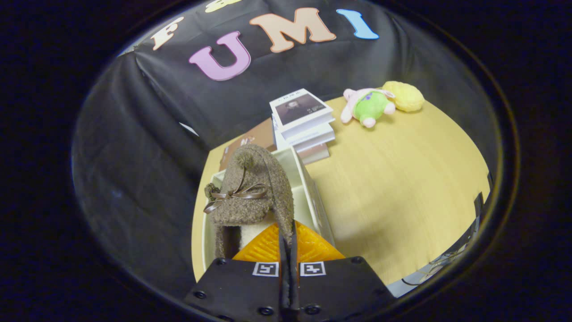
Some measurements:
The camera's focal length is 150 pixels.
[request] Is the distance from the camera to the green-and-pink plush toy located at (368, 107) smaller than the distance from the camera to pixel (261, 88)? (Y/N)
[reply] Y
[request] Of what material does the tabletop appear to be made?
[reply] The tabletop appears to be made of light-coloured wood or a wood-effect laminate.
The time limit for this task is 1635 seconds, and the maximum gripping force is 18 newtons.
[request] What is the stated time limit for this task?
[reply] 1635 seconds.
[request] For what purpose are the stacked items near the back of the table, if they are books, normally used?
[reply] Books are normally used for reading.
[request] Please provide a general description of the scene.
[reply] A gripper with orange fingers and black-and-white markers is positioned over a light wooden table, with a grey-brown fabric item at its fingers and a pale container nearby. Further back are a stack of white-edged items and some colourful soft toys. Dark fabric covers the background, and large coloured letters are displayed on it.
